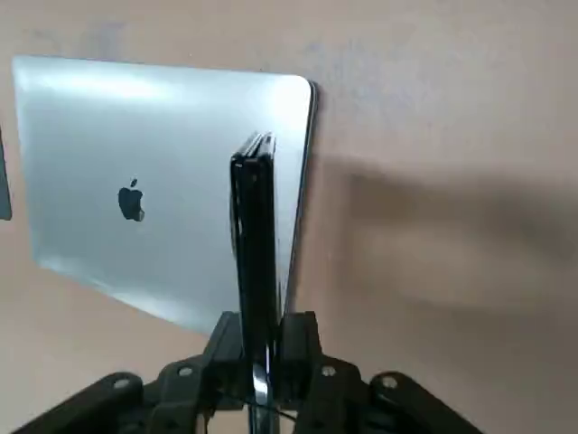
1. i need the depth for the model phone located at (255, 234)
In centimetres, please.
Somewhere near 9.6 centimetres.
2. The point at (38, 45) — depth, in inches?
Maybe 12.4 inches.
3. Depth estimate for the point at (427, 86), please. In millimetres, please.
Depth: 198 millimetres.
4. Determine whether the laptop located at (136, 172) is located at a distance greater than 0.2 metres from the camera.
yes
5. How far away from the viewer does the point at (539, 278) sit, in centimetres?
Somewhere near 19.5 centimetres.
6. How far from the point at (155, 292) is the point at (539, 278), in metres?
roughly 0.286 metres
